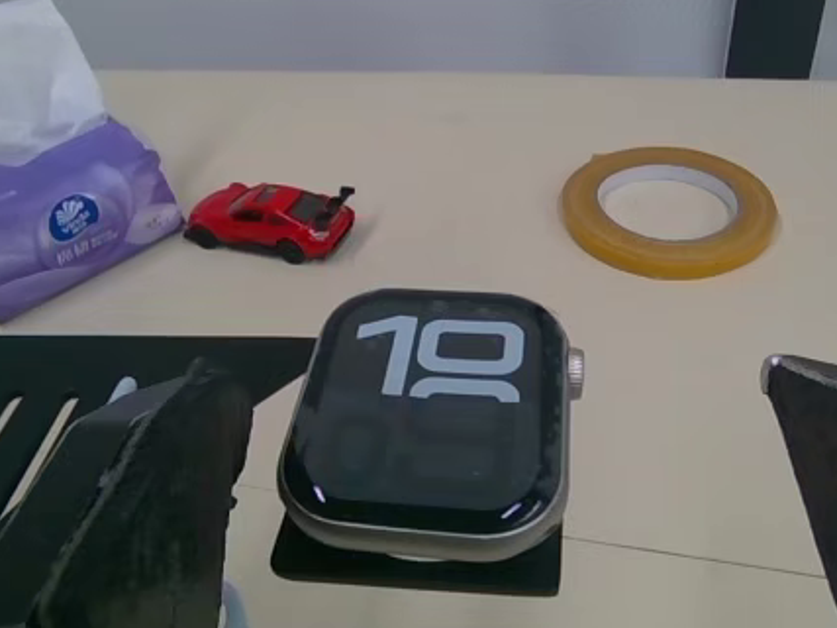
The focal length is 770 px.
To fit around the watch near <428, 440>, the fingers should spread 3.6 cm.
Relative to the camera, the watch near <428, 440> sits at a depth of 9.9 cm.
